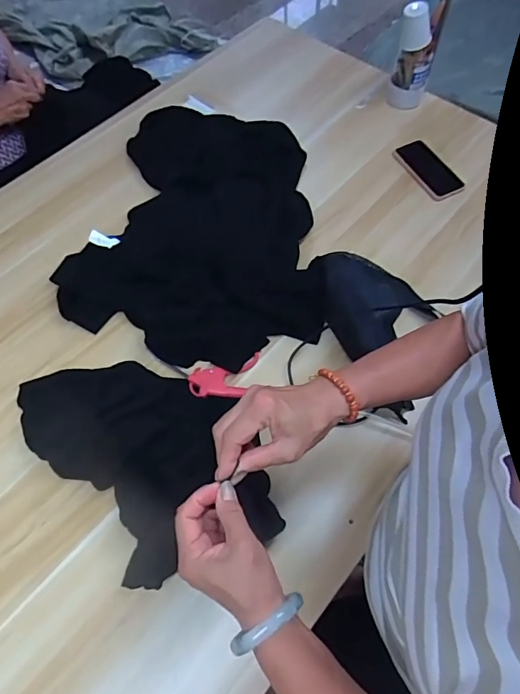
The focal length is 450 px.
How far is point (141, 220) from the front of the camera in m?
0.89

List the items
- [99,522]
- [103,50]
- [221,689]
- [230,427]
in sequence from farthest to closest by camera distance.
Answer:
[103,50]
[99,522]
[221,689]
[230,427]

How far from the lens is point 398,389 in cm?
45.1

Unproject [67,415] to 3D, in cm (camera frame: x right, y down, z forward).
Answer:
(-29.2, 10.4, 68.7)

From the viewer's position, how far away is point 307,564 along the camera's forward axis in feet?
2.09

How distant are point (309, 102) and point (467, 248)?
1.726 feet

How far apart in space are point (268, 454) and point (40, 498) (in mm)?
435

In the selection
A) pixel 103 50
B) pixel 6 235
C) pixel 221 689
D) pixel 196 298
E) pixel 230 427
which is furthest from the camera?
pixel 103 50

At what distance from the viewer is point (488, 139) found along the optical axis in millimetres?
990

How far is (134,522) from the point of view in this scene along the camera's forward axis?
621 millimetres

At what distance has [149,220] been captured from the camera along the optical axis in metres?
0.89

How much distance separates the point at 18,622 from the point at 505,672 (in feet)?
2.05

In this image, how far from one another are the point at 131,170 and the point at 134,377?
542mm

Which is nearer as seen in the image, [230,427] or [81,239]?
[230,427]

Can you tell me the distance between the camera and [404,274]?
840mm

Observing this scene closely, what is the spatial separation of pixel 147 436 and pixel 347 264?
453 millimetres

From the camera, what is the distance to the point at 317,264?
811 millimetres

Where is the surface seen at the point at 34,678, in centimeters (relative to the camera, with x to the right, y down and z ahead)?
(-28.8, 42.3, 57.9)

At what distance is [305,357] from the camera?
0.76m

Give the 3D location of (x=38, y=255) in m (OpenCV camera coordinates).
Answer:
(-0.433, -0.179, 0.888)

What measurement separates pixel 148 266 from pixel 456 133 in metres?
0.74

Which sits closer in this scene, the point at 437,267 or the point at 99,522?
the point at 99,522

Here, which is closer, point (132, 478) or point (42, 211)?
point (132, 478)
